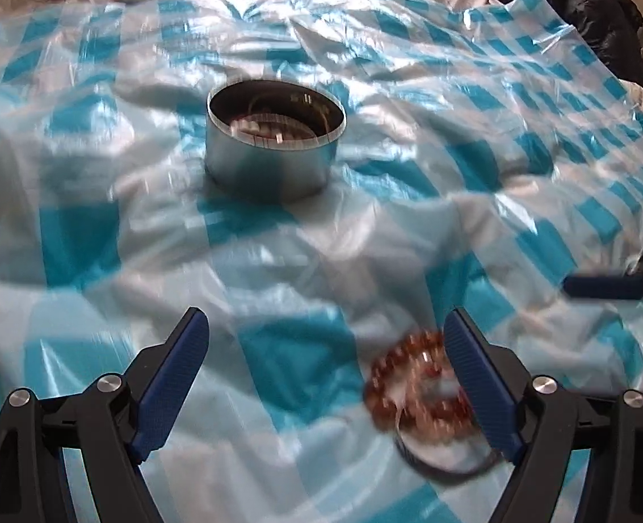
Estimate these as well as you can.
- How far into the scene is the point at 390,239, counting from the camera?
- 205mm
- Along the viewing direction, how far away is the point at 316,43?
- 384mm
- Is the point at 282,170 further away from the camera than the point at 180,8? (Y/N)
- N
